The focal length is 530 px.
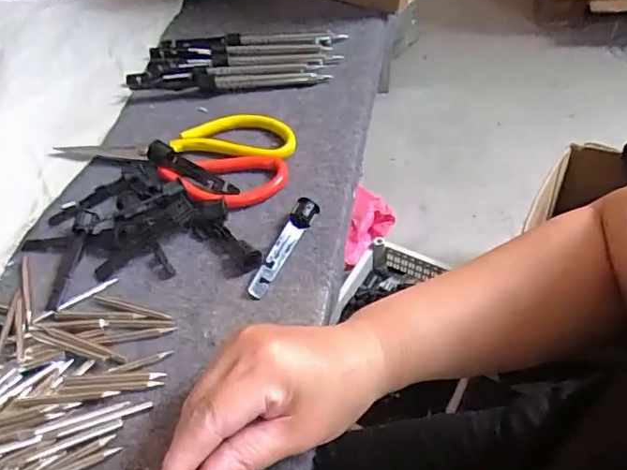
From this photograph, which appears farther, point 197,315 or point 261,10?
point 261,10

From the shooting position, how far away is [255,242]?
391 millimetres

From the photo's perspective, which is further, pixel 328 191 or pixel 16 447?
pixel 328 191

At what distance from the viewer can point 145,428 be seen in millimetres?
297

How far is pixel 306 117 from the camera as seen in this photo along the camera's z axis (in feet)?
1.58

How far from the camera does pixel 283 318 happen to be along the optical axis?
343 mm

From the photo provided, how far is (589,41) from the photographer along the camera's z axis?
164.2 cm

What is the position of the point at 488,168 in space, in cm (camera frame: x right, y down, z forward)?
(44.5, -17.0, 137.7)

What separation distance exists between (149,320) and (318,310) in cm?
11.2

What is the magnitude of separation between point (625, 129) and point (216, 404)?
68.68 inches

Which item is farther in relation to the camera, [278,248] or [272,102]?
[272,102]

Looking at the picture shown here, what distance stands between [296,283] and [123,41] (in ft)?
1.31

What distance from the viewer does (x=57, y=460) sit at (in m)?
0.28

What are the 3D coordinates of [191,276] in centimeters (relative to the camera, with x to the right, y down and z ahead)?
(-8.6, 3.0, 36.9)

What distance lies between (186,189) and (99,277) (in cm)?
9.1

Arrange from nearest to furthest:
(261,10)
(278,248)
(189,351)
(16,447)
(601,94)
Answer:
(16,447), (189,351), (278,248), (261,10), (601,94)

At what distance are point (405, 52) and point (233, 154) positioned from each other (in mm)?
1329

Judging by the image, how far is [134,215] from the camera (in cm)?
39.1

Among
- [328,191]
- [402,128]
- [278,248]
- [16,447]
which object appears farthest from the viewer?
[402,128]

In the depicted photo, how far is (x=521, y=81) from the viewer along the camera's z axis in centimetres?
164.0

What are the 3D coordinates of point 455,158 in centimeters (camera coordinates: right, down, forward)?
(36.6, -19.6, 138.9)

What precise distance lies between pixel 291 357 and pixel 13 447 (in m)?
0.17

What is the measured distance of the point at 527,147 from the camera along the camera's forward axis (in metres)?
1.42
